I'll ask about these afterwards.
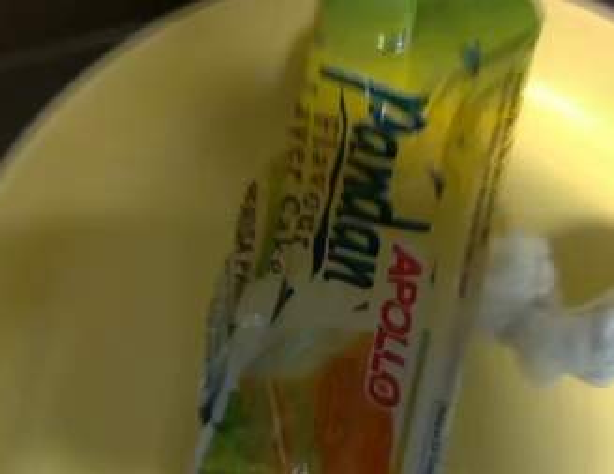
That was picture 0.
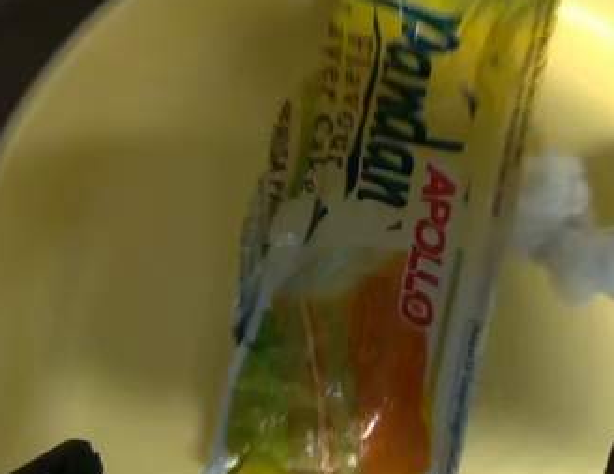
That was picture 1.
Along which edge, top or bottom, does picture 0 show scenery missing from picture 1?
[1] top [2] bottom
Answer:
1
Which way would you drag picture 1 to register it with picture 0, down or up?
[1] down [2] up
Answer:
1
